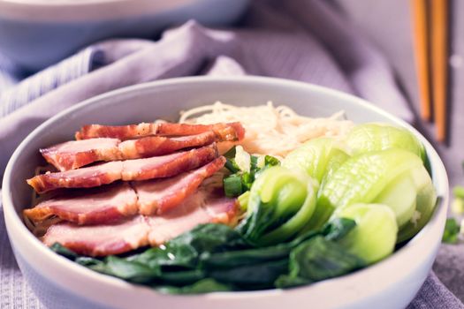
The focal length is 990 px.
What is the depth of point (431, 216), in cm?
38.7
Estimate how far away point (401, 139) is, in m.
0.416
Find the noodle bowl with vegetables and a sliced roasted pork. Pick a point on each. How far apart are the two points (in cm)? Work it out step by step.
Noodle bowl with vegetables: pixel (232, 198), depth ≈ 41.0 cm
Sliced roasted pork: pixel (144, 227), depth ≈ 38.3 cm
Gap across the image ≈ 3.6 cm
Depth gap = 41.0 - 38.3 = 2.7 cm
Straight-line distance = √(gap across the image² + depth gap²) = √(3.6² + 2.7²) = 4.5 cm
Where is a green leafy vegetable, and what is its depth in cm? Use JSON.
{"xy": [215, 261], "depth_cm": 35.0}
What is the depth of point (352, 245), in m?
0.361
